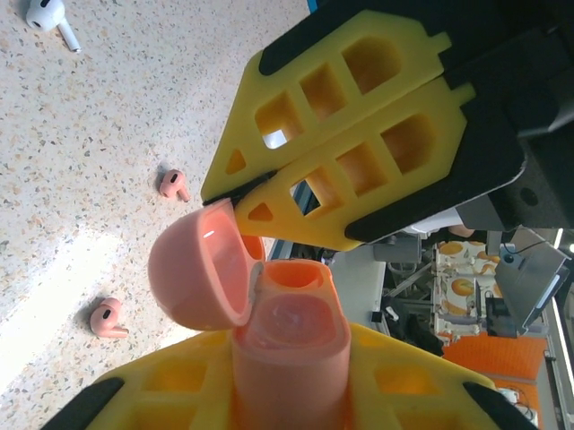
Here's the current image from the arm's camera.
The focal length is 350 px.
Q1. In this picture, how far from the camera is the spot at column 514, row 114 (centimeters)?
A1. That's 6.7 centimeters.

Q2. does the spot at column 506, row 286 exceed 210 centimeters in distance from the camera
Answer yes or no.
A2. no

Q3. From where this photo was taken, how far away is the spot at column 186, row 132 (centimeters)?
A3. That's 30.1 centimeters.

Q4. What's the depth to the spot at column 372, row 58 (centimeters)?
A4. It's about 7.6 centimeters away.

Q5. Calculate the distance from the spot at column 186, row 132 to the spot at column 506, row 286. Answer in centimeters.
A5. Approximately 98.0 centimeters.

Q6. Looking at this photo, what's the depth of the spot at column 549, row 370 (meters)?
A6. It's 3.121 meters away.

